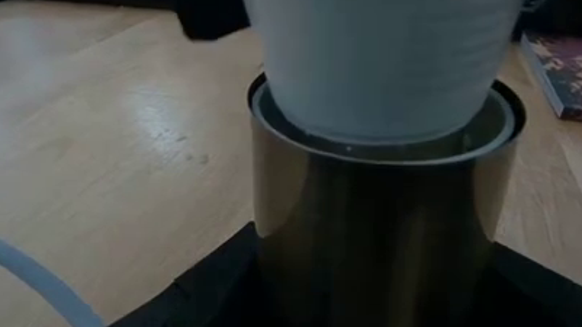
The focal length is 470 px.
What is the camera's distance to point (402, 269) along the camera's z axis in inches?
2.56

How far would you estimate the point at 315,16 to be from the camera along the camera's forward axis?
0.053 meters

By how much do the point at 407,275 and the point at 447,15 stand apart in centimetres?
3.5

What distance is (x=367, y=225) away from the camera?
62mm

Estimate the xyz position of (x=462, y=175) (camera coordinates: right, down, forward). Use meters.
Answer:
(0.022, 0.001, 0.059)

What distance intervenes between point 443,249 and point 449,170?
0.042ft

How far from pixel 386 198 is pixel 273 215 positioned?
0.73 inches

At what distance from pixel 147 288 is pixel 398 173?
0.341 ft

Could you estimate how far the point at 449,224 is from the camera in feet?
0.204

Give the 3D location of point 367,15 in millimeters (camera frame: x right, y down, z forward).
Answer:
(8, -16, 50)

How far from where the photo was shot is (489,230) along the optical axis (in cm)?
6.9

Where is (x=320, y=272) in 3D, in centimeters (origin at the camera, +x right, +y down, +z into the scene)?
(0.4, 1.6, 6.8)

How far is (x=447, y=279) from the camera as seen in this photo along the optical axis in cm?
6.8

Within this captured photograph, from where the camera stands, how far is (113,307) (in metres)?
0.134

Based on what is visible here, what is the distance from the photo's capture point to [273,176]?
6.7 cm

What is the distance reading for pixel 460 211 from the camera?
62 mm
